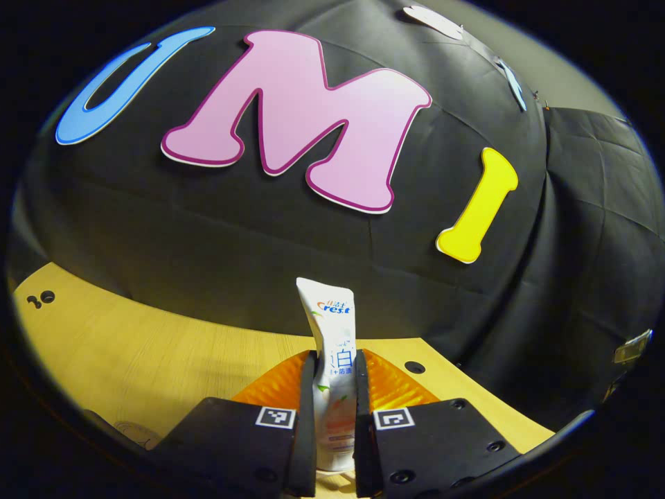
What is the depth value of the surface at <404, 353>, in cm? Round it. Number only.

45

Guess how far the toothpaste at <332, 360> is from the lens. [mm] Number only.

112

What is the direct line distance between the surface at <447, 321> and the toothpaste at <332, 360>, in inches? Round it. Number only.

22

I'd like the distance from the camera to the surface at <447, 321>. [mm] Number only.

545

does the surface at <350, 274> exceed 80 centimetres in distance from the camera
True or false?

False.

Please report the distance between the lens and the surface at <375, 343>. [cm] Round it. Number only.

47

